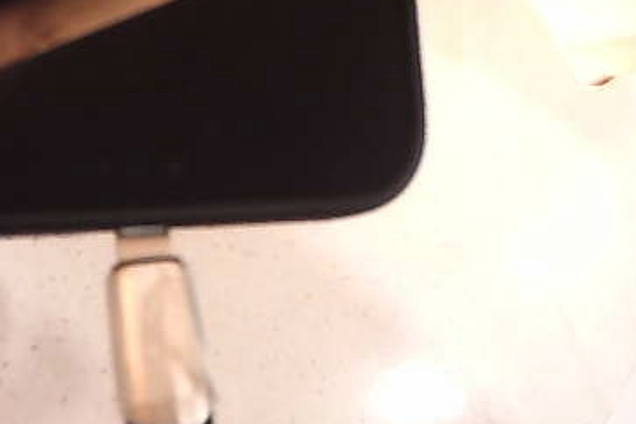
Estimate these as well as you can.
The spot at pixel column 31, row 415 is 0 millimeters above the work surface.
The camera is 167 millimeters above the work surface.
